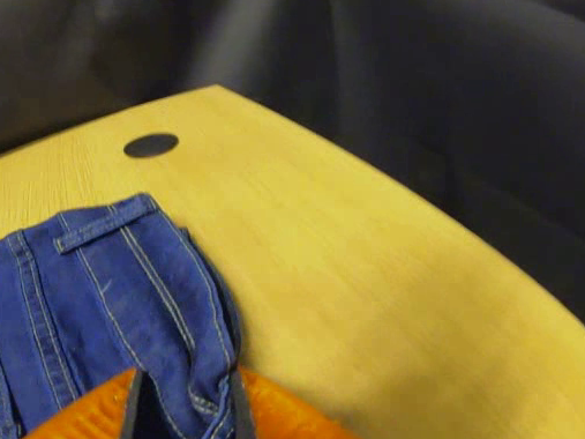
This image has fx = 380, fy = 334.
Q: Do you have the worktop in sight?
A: Yep.
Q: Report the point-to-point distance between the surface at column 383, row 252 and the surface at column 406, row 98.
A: 47.6cm.
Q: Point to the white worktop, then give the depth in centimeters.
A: No white worktop in view.
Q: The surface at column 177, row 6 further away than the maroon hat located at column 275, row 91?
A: Not in this picture.
